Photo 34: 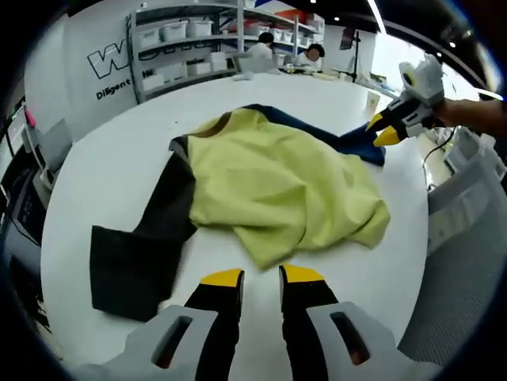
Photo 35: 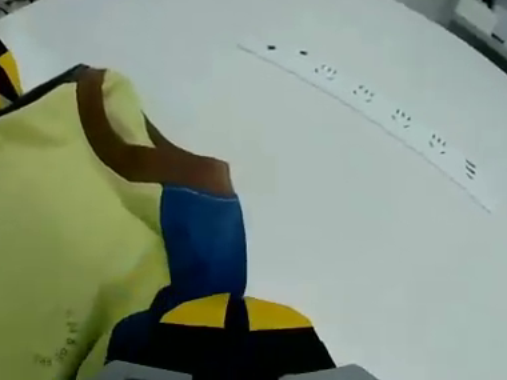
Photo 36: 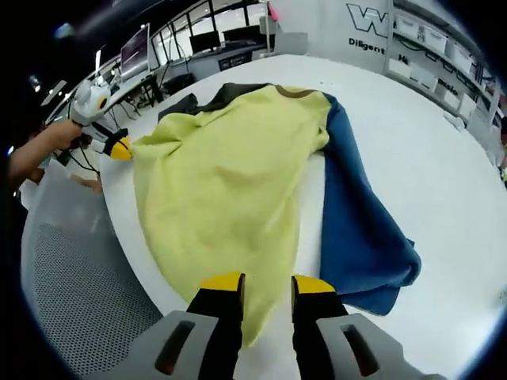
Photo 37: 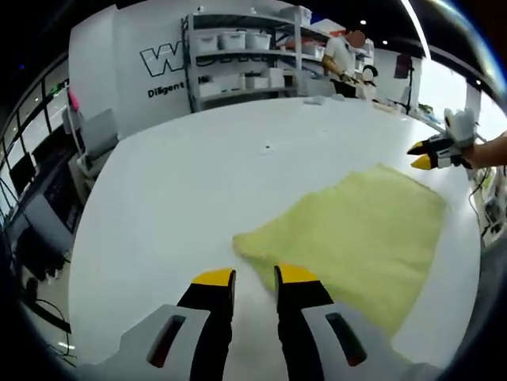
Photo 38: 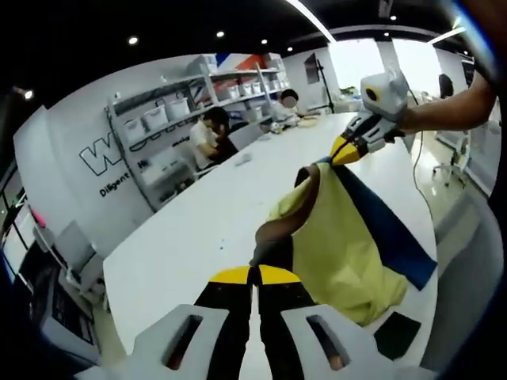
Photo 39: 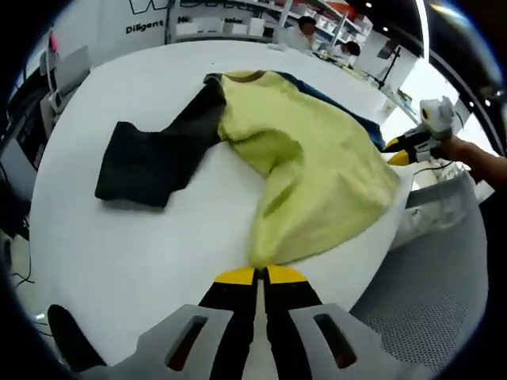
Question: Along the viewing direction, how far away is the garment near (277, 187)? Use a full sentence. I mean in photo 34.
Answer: The garment near (277, 187) lies at roughly 7.1 inches from the camera.

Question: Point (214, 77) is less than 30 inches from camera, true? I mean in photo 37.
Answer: no

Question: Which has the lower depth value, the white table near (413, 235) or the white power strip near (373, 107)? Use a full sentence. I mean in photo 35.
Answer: Between the white table near (413, 235) and the white power strip near (373, 107), the one that comes first in depth is the white table.

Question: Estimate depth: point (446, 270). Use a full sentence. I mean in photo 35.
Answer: Along the camera's viewing axis, point (446, 270) is 5.8 inches out.

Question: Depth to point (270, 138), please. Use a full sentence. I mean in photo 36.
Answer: The estimated depth of point (270, 138) from the camera is 9.2 inches.

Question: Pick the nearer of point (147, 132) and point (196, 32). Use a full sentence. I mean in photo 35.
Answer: For point (147, 132) versus point (196, 32), closer to the camera is point (147, 132).

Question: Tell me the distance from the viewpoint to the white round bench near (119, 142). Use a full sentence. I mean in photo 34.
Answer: The white round bench near (119, 142) is at a depth of 13.7 inches.

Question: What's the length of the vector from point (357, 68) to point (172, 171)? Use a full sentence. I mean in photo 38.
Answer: The direct distance between point (357, 68) and point (172, 171) works out to 219.8 inches.

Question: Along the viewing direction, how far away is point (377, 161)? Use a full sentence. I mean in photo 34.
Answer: The distance between the camera and point (377, 161) comes out to 10.3 inches.

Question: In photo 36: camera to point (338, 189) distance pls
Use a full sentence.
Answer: The distance from the camera to point (338, 189) is 6.8 inches.

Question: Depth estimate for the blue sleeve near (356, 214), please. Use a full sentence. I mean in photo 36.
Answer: The camera is separated from the blue sleeve near (356, 214) by 5.9 inches.

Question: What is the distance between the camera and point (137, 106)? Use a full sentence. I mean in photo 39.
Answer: The range from the camera to point (137, 106) is 8.6 inches.

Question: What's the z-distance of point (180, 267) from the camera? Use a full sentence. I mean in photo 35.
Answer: Along the camera's viewing axis, point (180, 267) is 4.6 inches out.

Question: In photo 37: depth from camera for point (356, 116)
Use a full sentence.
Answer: Along the camera's viewing axis, point (356, 116) is 27.0 inches out.

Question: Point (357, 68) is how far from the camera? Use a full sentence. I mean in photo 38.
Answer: The z-distance from the camera to point (357, 68) is 134.3 inches.

